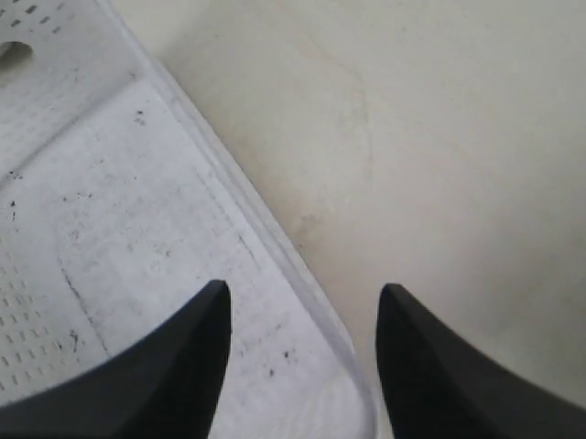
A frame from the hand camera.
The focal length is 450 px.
Between the spot at pixel [439, 137] and the spot at pixel [83, 127], the lens is nearest to the spot at pixel [439, 137].
The photo places the spot at pixel [499, 136] at a depth of 0.217 m.
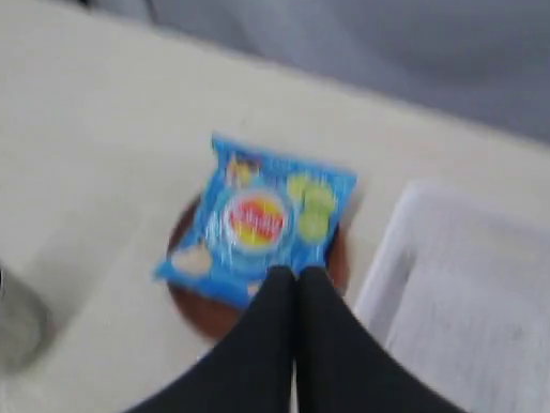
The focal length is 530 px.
Between the spot at pixel [347, 204] and the spot at pixel [121, 98], the lens is nearest to the spot at pixel [347, 204].
The photo places the spot at pixel [135, 273] at a depth of 0.454 m.
